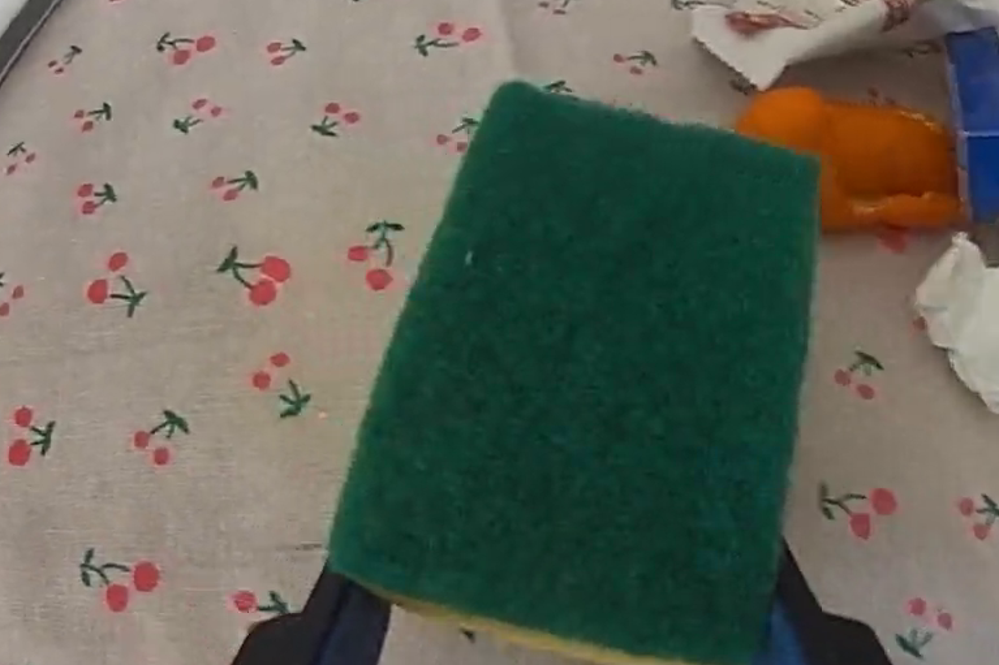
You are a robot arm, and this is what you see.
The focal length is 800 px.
Q1. Would you mind estimating how wide the green sponge at (575, 449) is? Report lengths in millimeters.
A1. 57

Q2. Please report the distance between the lens and the green sponge at (575, 449). Report lengths in millimeters.
A2. 103

Q3. Estimate how far from the lens the cherry-print cloth at (68, 391) is. Report lengths in millimeters.
A3. 154

